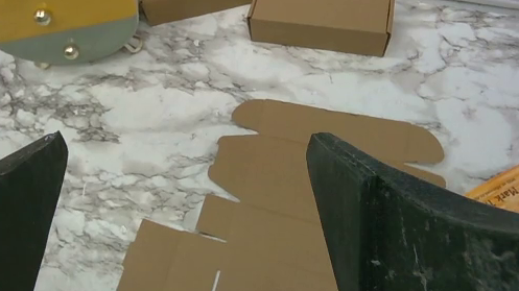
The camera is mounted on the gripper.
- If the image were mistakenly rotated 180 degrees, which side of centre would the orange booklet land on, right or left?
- Left.
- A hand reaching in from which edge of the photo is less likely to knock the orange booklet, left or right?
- Left.
